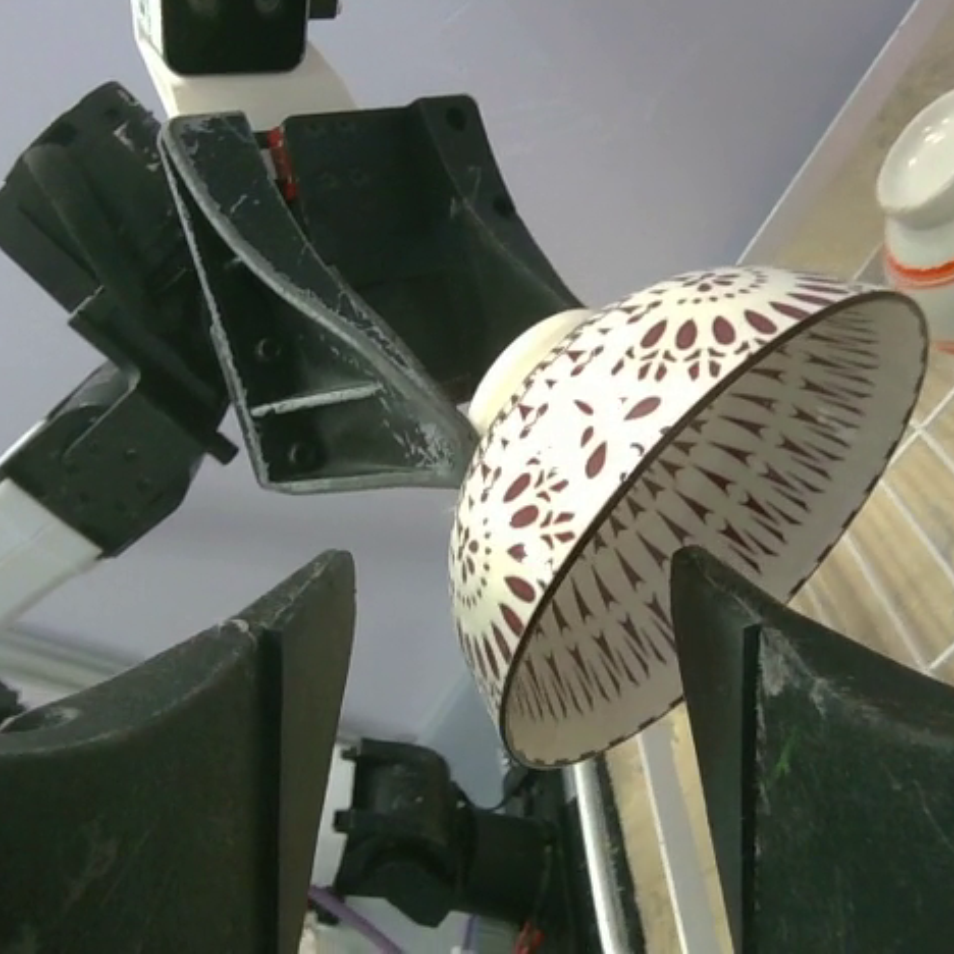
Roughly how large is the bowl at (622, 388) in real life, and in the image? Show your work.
Actual size: about 8.8 cm
Edges: (461, 648), (852, 284)
Size in pixels = sqrt((852 - 461)^2 + (648 - 284)^2) = 534 px
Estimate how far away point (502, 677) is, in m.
0.127
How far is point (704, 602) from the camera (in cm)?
12.2
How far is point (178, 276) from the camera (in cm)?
29.0
